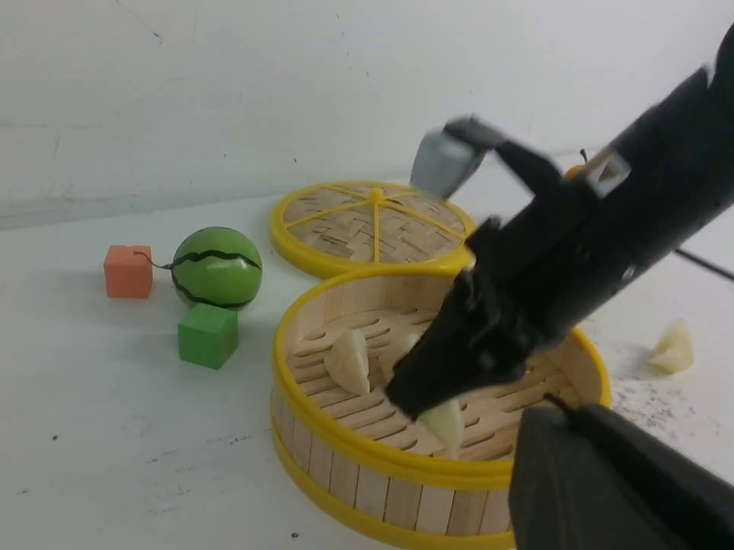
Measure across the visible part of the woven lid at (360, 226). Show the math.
True size ≈ 20.8 cm
Opposite edges: (271, 234), (470, 218)
Apparent size = √((470 - 271)² + (234 - 218)²) = 200 px
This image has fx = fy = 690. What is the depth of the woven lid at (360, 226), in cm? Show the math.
Depth = focal length × true size / apparent size = 690 × 20.8 / 200 = 71.8 cm
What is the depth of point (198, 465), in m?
0.44
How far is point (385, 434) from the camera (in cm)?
43.1
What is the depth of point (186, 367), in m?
0.53
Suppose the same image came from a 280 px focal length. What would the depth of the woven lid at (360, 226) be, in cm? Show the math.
Depth = focal length × true size / apparent size = 280 × 20.8 / 200 = 29.1 cm
